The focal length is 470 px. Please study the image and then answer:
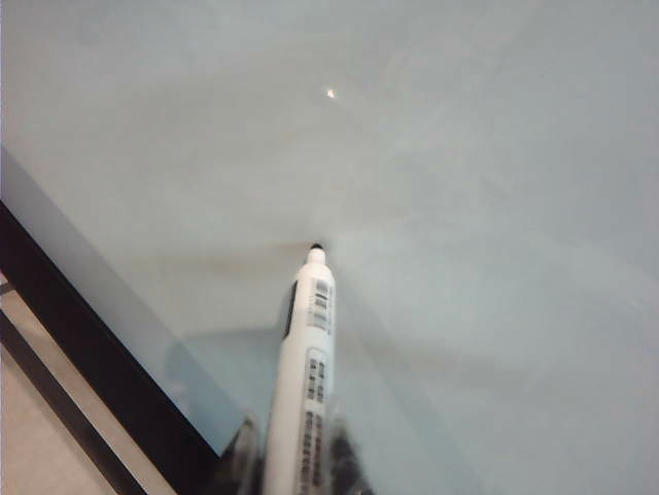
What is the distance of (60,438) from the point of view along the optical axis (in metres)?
0.371

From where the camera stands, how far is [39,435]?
1.207ft

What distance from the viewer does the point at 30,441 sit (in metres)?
0.362
